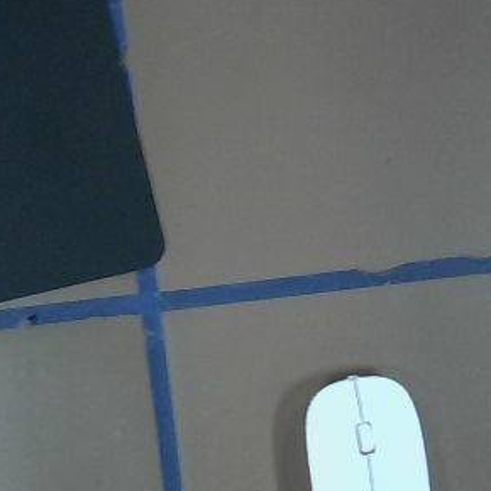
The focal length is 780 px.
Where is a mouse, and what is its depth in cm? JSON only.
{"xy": [363, 425], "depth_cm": 38.1}
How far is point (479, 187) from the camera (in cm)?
37.6
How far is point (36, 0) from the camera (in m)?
0.346
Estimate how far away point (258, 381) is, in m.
0.393
